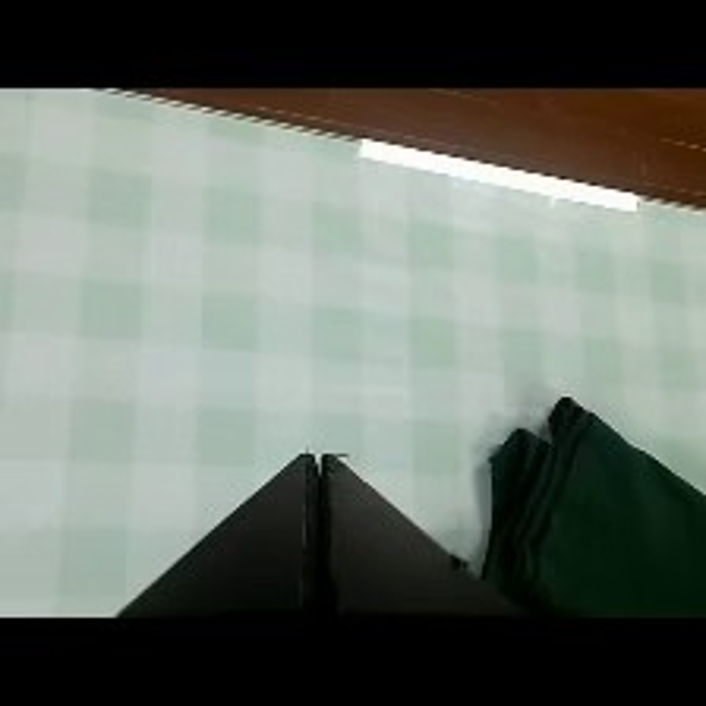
Find the depth of the spot at pixel [682, 546]. Answer: approximately 584 millimetres
Compare the depth of the spot at pixel [427, 524] and the spot at pixel [543, 190]; which is closer to the camera? Answer: the spot at pixel [427, 524]
I want the one farther from the camera, the spot at pixel [392, 395] or the spot at pixel [140, 468]. Answer: the spot at pixel [392, 395]
What's the z-distance of the spot at pixel [578, 468] from the camera? Answer: approximately 562 millimetres
Compute the norm of the vector from the spot at pixel [124, 212] to the spot at pixel [682, 546]. Answer: approximately 482 millimetres
Estimate how far from the lens the spot at pixel [124, 212] is. Answer: approximately 505 millimetres
So how far is the spot at pixel [392, 395] from the spot at pixel [427, 524]? Answer: approximately 94 millimetres
